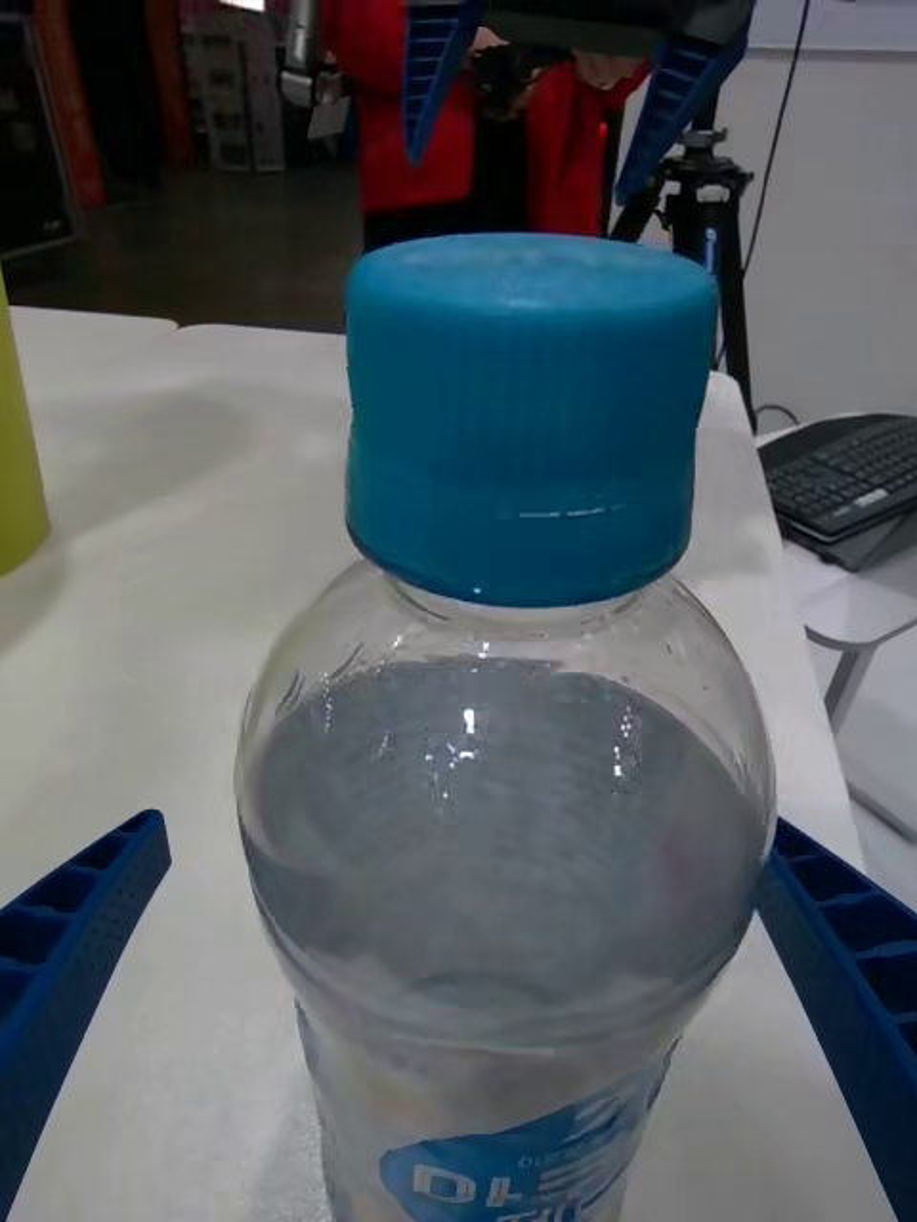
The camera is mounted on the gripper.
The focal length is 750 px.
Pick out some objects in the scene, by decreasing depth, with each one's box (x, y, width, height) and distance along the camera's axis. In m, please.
- black tripod: [611, 99, 146, 331], 1.027 m
- black keyboard: [762, 414, 155, 126], 0.877 m

